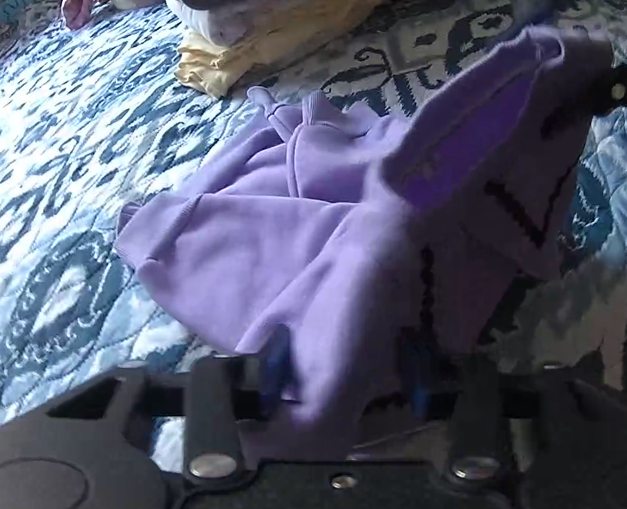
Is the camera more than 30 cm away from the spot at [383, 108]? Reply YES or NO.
YES.

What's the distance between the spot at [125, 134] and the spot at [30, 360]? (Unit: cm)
30.1 cm.

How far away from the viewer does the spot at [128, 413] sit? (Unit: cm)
7.4 cm.

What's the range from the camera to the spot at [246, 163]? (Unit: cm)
39.9 cm.

